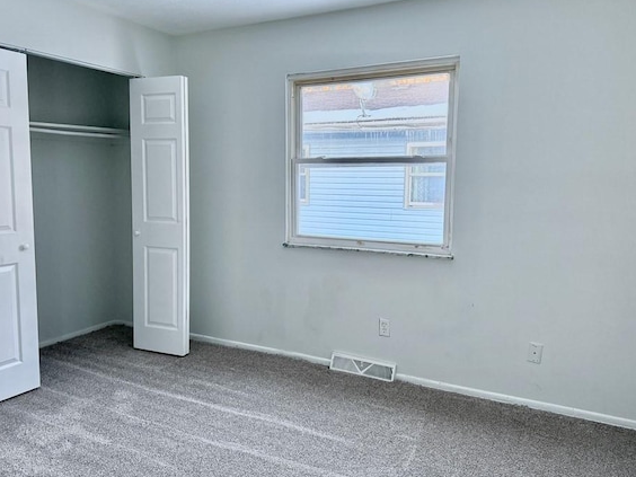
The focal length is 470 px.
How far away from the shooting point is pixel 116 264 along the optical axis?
13.9 ft

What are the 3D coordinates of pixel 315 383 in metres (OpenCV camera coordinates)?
(-0.02, 0.95, 3.05)

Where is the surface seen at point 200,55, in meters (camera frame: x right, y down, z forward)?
(-0.91, -1.41, 3.58)

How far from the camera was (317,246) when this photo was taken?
3.30 metres

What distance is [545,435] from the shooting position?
97.4 inches

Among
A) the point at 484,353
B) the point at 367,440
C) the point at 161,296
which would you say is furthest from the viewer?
the point at 161,296

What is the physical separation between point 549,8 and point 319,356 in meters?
2.59

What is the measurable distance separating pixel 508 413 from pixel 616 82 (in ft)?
6.19

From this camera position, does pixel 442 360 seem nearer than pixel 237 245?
Yes

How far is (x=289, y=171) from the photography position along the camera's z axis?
11.0 ft

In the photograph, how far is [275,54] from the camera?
3294mm

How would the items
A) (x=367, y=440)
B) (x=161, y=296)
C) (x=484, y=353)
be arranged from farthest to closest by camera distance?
(x=161, y=296) > (x=484, y=353) > (x=367, y=440)

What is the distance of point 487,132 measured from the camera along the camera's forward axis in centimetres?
273

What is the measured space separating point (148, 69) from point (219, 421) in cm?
257

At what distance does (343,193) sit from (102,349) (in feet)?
7.26

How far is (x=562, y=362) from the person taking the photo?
2687 mm

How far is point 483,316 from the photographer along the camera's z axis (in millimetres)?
2854

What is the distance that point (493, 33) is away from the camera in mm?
2670

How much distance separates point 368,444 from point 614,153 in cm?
198

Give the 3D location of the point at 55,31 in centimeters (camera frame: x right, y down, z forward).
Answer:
(-161, -128, 284)

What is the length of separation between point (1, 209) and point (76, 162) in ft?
4.21

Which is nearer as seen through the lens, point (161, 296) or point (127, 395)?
point (127, 395)

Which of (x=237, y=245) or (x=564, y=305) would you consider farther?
(x=237, y=245)
